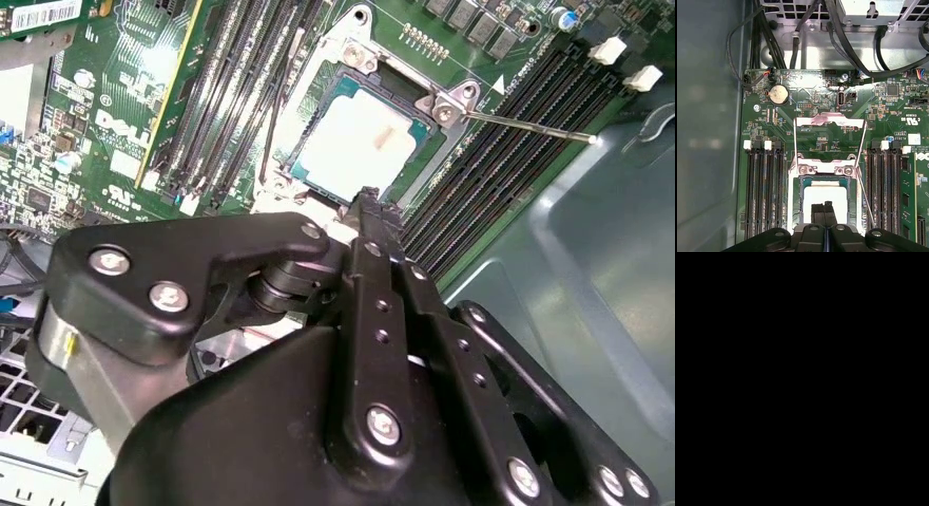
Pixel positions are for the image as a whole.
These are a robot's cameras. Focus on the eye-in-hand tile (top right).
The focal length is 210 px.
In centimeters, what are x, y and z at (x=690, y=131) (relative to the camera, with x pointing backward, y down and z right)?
(-14.1, 0.4, -7.5)

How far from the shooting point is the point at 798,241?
0.097 meters

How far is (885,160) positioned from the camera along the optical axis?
0.211 metres

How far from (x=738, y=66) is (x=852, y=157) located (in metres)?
0.154

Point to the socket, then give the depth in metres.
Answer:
(798, 199), 0.213 metres

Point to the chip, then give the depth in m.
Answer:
(825, 193), 0.207 m

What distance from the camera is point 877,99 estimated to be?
0.223m

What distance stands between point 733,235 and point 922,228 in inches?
7.52

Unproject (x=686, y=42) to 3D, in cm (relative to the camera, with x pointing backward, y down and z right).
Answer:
(-13.6, -5.4, -7.5)

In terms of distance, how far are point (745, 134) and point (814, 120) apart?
90 mm

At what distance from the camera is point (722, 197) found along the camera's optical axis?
0.188 metres

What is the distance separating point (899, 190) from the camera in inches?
8.07

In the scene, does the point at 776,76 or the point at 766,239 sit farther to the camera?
the point at 776,76

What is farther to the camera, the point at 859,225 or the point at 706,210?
the point at 859,225

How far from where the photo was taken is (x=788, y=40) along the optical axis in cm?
25.3

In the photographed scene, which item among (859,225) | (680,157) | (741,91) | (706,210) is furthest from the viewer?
(741,91)

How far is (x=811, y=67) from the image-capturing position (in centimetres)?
24.6

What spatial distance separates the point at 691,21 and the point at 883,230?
0.568 ft

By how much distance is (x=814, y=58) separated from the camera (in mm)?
247
